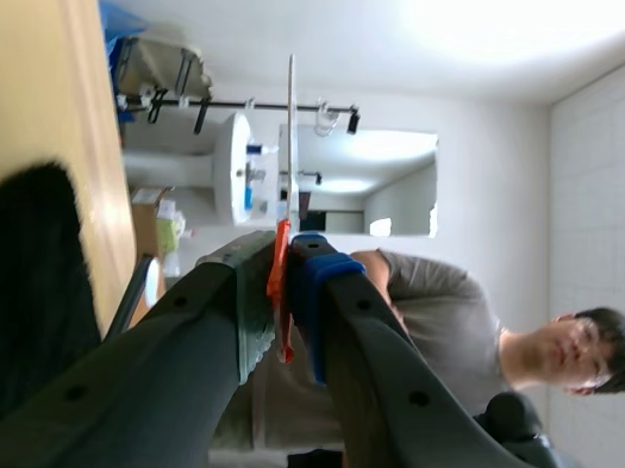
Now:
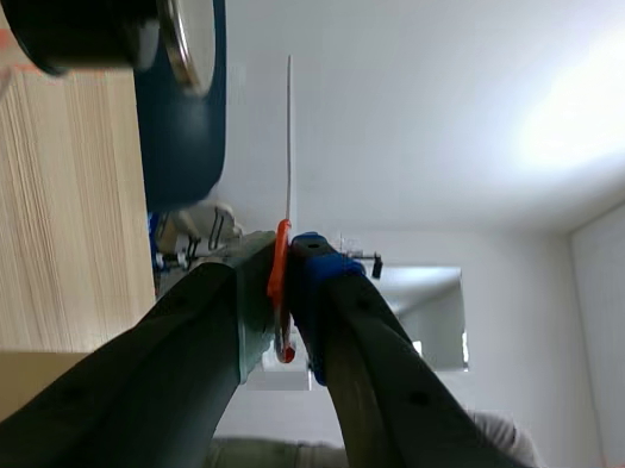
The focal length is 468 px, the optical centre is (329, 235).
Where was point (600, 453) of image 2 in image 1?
[547, 314]
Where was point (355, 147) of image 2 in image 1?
out of view
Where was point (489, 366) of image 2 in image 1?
[456, 232]
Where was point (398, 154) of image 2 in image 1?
out of view
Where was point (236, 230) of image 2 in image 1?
[205, 78]
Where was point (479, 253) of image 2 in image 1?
[457, 120]
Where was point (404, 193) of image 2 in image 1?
[386, 46]
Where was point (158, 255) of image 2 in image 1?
[121, 97]
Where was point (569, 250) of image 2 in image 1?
[548, 123]
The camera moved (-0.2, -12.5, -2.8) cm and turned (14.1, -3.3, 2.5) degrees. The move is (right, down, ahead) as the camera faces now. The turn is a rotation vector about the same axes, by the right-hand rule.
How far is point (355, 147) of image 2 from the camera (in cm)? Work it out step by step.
In image 1: out of view, so can't triangulate
Depth ≈ 176.7 cm
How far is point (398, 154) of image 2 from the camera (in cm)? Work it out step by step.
In image 1: out of view, so can't triangulate
Depth ≈ 181.4 cm
